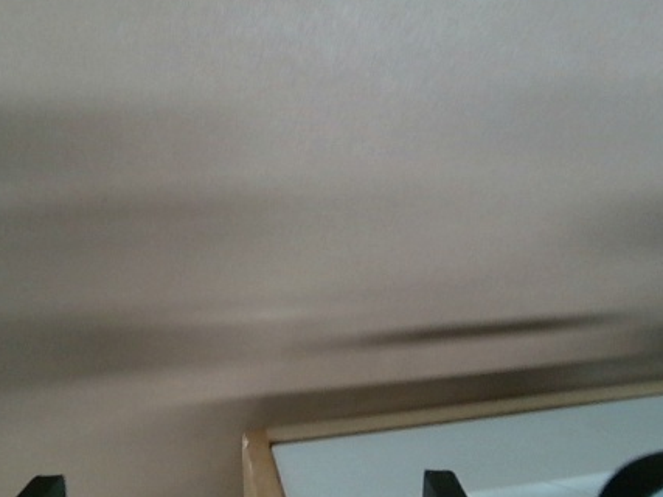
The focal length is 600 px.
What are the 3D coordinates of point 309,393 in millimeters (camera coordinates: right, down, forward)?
(-12, 77, 316)

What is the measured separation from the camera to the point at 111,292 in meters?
0.270

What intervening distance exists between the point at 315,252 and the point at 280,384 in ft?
0.239

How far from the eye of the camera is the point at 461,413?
0.340 m

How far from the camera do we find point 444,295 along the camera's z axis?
0.320 m

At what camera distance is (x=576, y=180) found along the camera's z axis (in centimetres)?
32.1

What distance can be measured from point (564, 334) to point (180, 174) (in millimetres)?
232

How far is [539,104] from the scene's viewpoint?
0.302 meters

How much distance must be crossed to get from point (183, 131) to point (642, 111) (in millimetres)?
231

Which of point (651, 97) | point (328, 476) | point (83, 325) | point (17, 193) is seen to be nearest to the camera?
point (17, 193)

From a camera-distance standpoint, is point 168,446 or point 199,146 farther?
point 168,446

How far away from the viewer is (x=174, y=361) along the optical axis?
0.290 metres

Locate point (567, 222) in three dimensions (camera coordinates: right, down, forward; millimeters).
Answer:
(124, -13, 327)

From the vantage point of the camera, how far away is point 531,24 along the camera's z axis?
0.288m

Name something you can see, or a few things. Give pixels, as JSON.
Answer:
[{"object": "white panel", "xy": [530, 476]}]

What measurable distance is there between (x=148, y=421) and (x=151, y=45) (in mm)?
180

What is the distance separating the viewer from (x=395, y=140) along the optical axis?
28.6 cm

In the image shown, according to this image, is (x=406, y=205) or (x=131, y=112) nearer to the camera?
(x=131, y=112)
